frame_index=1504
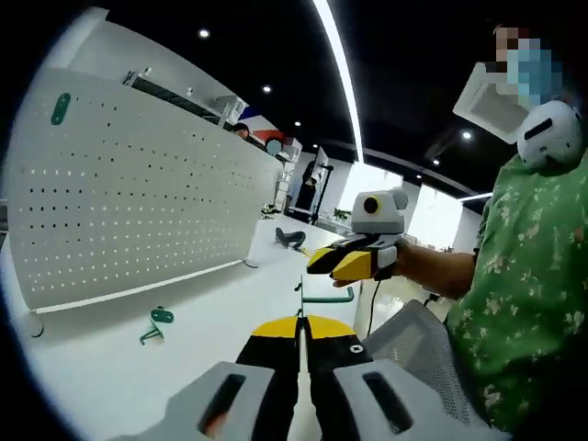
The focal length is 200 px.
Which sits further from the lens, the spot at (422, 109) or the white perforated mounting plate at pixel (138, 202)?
Between the white perforated mounting plate at pixel (138, 202) and the spot at (422, 109), the one lying at greater depth is the spot at (422, 109).
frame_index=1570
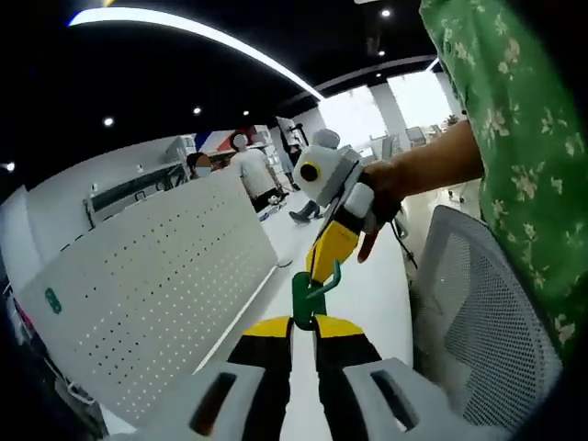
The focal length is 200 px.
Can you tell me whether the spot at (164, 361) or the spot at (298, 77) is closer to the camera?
Of the spot at (298, 77) and the spot at (164, 361), the one nearer the lens is the spot at (164, 361).
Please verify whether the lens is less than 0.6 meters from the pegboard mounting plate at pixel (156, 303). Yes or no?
yes
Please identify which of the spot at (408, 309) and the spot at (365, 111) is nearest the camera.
Looking at the spot at (408, 309) and the spot at (365, 111), what sits nearer the lens is the spot at (408, 309).
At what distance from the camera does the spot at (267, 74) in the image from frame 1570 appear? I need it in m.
Looking through the camera, the spot at (267, 74) in the image from frame 1570 is about 2.916 meters away.
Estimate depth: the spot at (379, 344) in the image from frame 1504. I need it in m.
The spot at (379, 344) in the image from frame 1504 appears at a camera distance of 0.312 meters.
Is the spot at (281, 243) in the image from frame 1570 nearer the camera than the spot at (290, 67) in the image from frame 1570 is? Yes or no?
yes
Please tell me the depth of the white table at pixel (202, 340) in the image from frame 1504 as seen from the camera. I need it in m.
The camera is separated from the white table at pixel (202, 340) in the image from frame 1504 by 0.261 meters.
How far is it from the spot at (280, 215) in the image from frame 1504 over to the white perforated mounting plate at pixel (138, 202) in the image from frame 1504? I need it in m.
The white perforated mounting plate at pixel (138, 202) in the image from frame 1504 lies at a distance from the spot at (280, 215) in the image from frame 1504 of about 1.878 meters.
